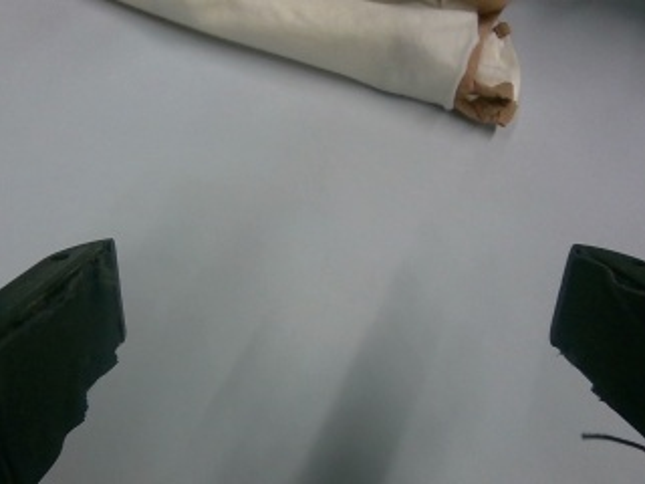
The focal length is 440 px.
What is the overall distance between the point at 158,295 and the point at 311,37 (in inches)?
5.14

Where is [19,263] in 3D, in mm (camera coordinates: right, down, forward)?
(-102, 7, 140)

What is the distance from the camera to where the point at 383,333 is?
14.7cm

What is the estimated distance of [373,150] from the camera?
0.187m

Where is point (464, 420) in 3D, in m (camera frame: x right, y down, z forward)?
(0.044, 0.055, 0.137)

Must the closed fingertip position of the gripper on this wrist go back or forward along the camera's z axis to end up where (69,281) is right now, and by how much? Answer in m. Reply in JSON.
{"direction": "back", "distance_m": 0.042}

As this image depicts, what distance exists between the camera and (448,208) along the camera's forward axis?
0.178 m

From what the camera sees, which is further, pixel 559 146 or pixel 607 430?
pixel 559 146

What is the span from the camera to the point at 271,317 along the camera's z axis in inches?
5.66

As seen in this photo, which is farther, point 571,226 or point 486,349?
point 571,226

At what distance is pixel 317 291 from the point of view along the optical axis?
0.495ft

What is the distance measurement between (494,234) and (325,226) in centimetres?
6.7

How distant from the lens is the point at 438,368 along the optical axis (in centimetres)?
14.4

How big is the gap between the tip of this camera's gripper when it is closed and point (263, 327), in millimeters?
45

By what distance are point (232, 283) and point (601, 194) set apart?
6.31 inches

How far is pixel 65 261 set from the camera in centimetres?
7.6

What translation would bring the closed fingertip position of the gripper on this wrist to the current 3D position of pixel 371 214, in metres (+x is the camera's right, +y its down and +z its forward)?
(0.016, -0.013, 0.058)

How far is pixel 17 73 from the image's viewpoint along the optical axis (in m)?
0.182

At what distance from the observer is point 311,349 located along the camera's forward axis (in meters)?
0.141

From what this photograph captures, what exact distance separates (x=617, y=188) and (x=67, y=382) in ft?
0.713

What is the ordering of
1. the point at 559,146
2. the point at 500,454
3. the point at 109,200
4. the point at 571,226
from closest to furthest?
the point at 500,454
the point at 109,200
the point at 571,226
the point at 559,146

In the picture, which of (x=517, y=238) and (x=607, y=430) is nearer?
(x=607, y=430)

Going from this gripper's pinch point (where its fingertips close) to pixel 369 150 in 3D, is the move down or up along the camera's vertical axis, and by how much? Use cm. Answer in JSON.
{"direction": "up", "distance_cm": 4.1}

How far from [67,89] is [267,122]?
0.087m

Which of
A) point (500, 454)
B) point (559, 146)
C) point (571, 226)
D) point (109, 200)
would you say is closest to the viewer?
point (500, 454)

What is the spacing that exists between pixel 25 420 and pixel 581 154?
22.5 centimetres

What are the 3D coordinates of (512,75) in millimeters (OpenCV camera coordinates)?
(87, -77, 206)
